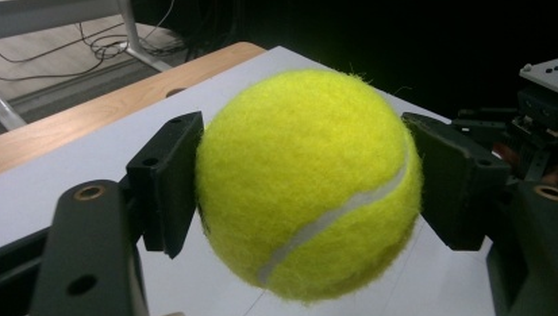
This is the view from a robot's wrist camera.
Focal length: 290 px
<question>Compute the depth of the yellow tennis ball at (310, 181) in camera coordinates.</question>
<answer>0.06 meters.</answer>
<question>Please report the distance between the lens and the surface at (183, 103).</question>
<answer>0.45 meters.</answer>
<question>Give the 3D distance separating the yellow tennis ball at (310, 181) and the surface at (312, 34).</question>
<answer>1.40 meters.</answer>
<question>which of the surface at (274, 112) and the surface at (420, 295) does the camera see from farther away</question>
<answer>The surface at (420, 295).</answer>
